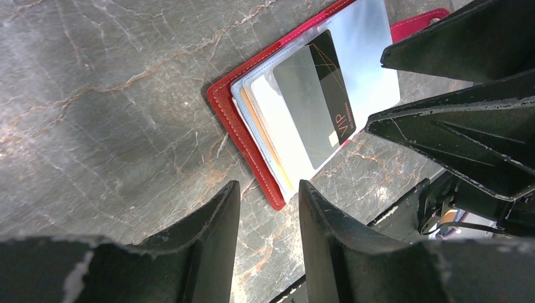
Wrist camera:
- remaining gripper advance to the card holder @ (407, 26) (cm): 15.3
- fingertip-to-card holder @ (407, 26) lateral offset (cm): right: 12.2
